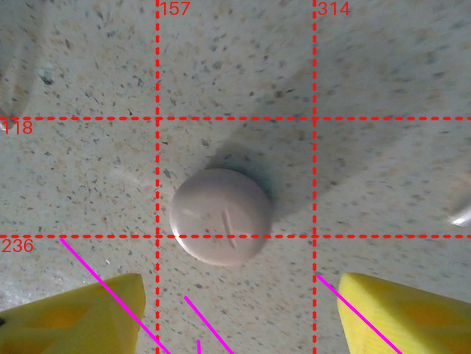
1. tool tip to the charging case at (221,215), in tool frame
left 0.8 centimetres, up 0.1 centimetres, forward 4.0 centimetres
